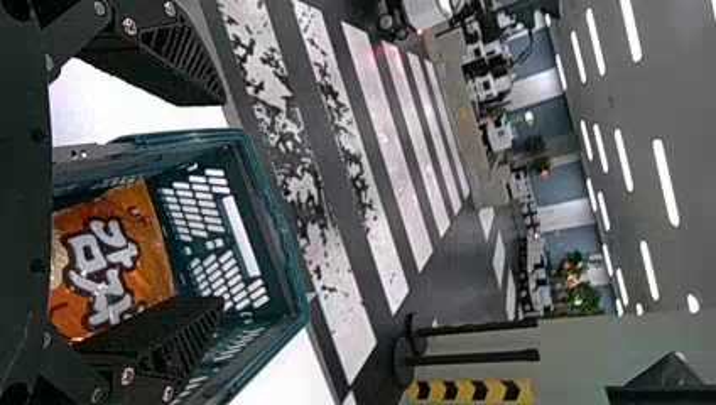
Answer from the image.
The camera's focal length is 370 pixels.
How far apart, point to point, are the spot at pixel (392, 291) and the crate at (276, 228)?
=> Just about 243 centimetres.
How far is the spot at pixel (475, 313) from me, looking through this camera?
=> It's about 469 centimetres away.
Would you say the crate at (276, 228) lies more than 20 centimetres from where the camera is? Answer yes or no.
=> Yes.
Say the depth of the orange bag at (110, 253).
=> Looks like 31 centimetres.
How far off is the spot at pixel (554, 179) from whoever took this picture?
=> It's roughly 1215 centimetres from the lens.
